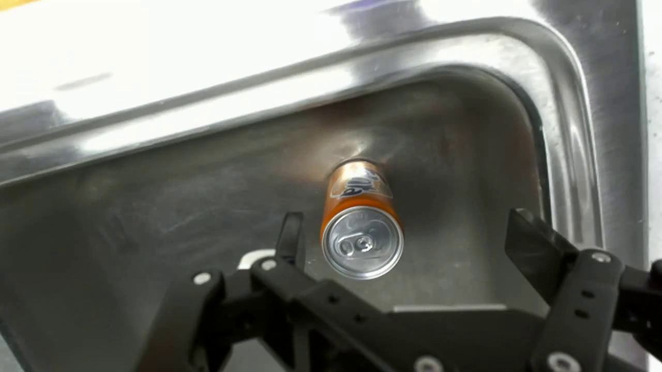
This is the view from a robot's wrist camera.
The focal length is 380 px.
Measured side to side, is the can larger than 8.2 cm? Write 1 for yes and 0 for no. 0
